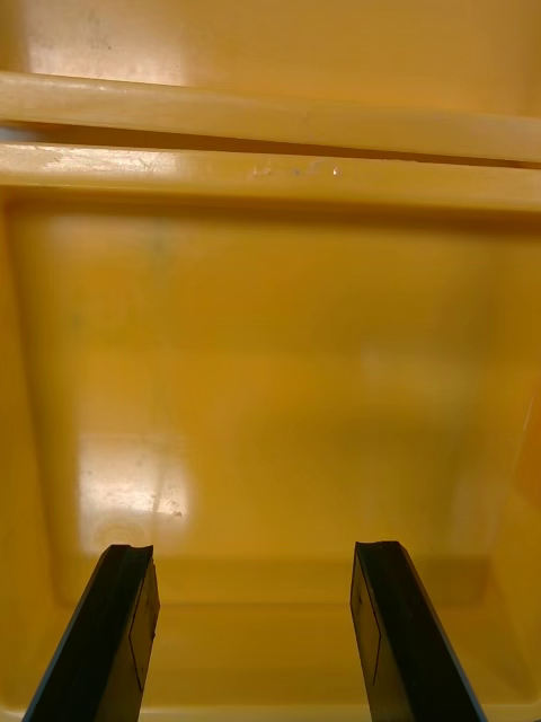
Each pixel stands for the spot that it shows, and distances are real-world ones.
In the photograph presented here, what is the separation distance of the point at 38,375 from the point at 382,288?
0.650 ft

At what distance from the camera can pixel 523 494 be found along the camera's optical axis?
281 millimetres

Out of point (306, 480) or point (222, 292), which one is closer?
point (222, 292)

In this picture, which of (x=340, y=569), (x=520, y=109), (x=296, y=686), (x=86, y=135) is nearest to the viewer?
(x=86, y=135)

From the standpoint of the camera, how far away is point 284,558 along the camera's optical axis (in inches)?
11.71

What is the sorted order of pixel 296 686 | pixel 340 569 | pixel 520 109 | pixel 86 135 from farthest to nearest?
pixel 340 569 → pixel 296 686 → pixel 520 109 → pixel 86 135

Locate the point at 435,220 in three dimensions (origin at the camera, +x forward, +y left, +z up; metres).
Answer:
(0.231, -0.092, 0.068)

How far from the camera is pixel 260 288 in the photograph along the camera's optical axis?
0.239m

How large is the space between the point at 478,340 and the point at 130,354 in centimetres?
19.9

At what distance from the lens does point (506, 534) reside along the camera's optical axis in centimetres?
29.4

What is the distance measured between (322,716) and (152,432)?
7.46 inches

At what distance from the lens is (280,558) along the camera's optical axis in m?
0.297

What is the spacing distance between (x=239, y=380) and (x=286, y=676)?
18.1 cm

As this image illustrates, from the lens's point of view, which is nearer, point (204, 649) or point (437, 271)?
point (437, 271)

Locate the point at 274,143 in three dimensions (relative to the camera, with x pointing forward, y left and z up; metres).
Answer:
(0.160, -0.005, 0.075)

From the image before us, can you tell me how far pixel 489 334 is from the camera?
0.253 metres

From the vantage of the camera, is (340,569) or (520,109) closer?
(520,109)

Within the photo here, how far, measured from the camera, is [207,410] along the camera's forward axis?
261mm

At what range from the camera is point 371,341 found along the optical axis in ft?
0.824

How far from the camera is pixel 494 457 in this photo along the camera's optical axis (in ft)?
0.915

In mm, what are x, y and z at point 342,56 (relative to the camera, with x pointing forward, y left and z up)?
(206, -39, 138)

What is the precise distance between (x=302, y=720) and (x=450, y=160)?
29.8 centimetres

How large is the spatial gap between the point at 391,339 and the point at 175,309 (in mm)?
122
